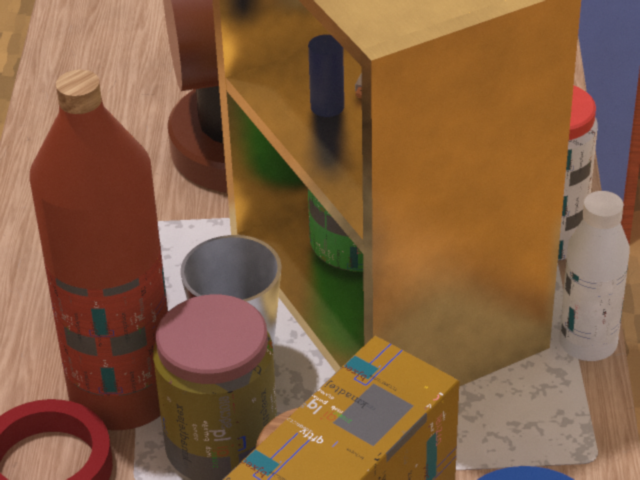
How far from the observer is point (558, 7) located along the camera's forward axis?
1.203 metres

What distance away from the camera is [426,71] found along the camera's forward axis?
3.865ft

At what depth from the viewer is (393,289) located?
1.298 m

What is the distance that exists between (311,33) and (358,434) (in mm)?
506

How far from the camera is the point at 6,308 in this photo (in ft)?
4.900

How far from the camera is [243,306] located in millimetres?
1305

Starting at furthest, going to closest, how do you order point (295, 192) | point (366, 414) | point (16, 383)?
1. point (295, 192)
2. point (16, 383)
3. point (366, 414)

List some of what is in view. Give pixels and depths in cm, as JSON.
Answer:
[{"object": "jar", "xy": [213, 383], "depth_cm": 126.5}]

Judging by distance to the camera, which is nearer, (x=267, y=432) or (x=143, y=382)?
(x=267, y=432)

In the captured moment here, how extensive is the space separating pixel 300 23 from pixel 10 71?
6.497 ft

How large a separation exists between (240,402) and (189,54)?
0.358 metres

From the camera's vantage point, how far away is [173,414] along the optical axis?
4.263ft

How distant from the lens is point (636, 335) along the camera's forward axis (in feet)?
9.046

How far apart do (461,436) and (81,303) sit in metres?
0.317

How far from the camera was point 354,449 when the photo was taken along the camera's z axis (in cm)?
101.2

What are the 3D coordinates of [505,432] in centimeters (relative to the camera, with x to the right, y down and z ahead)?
(14.6, 15.1, 137.4)

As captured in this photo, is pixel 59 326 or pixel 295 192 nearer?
pixel 59 326

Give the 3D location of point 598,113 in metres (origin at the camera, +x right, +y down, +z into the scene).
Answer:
(0.434, -0.197, 2.721)
